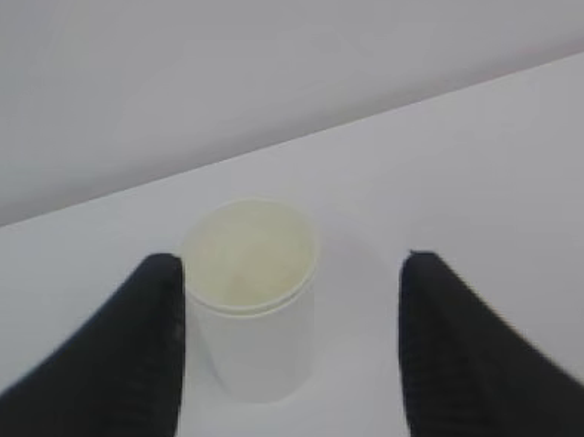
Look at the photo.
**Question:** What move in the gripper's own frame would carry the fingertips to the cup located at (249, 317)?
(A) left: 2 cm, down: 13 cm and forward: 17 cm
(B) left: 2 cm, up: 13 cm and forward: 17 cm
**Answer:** (A) left: 2 cm, down: 13 cm and forward: 17 cm

